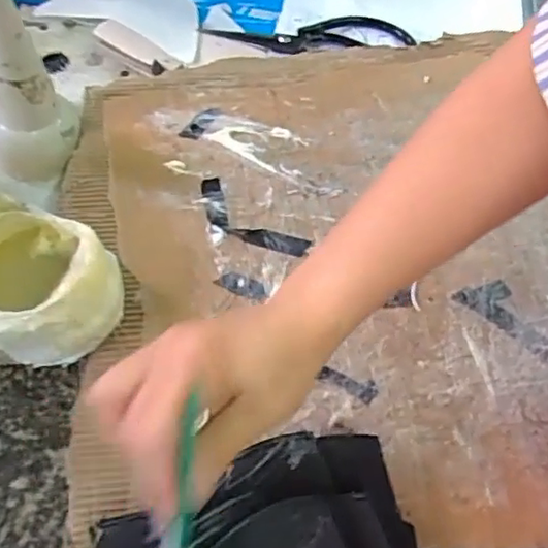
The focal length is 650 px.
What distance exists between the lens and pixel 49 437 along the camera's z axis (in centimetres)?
39.0

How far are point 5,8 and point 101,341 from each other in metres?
0.213

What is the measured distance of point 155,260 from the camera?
0.442m

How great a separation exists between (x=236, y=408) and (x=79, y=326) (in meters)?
0.138

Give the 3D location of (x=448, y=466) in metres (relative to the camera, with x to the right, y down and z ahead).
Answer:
(0.102, 0.112, 0.390)

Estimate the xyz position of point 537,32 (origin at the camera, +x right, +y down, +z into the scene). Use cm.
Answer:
(12.5, -11.5, 29.6)

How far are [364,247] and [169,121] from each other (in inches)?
9.71

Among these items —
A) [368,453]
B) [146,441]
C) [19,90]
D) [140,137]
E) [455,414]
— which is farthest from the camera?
[140,137]

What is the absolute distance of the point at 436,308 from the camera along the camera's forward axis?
0.434 meters

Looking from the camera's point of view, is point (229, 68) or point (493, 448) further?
point (229, 68)

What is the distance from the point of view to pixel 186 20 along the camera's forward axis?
57.2 centimetres

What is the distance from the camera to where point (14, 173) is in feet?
1.621

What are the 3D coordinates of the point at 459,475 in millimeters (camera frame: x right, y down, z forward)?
(108, 116, 389)

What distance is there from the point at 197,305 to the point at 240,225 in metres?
0.067

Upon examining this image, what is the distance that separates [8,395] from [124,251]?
0.111 m

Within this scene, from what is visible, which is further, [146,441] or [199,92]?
[199,92]

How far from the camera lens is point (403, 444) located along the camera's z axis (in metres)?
0.392

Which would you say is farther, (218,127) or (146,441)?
(218,127)

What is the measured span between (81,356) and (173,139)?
178mm

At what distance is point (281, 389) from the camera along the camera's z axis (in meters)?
0.299

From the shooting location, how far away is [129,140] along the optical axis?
494 millimetres

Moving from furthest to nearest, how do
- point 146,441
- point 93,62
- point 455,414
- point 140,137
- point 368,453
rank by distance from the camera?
point 93,62 → point 140,137 → point 455,414 → point 368,453 → point 146,441

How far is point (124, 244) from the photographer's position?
44.5 cm
